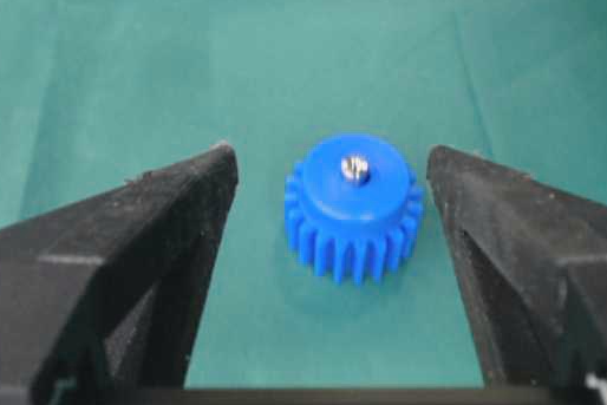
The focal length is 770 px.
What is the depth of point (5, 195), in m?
0.379
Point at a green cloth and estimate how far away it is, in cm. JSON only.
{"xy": [508, 1], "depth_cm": 49.0}
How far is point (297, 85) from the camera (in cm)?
43.6
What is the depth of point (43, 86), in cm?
42.6
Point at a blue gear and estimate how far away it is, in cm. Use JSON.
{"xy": [347, 228], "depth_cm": 33.5}
